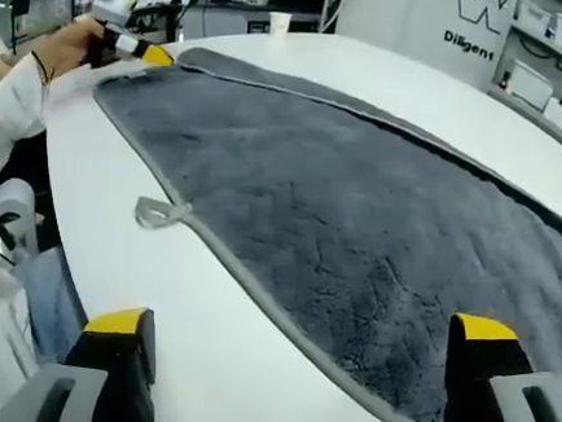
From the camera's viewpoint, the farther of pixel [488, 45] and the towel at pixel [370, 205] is pixel [488, 45].
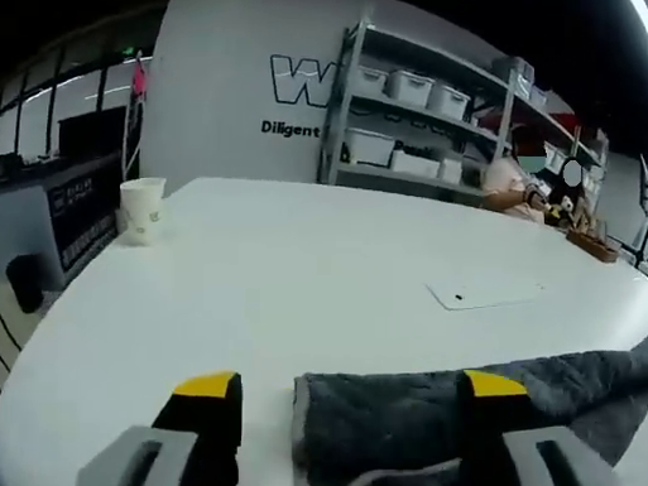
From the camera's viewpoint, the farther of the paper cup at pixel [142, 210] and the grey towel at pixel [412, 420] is the paper cup.
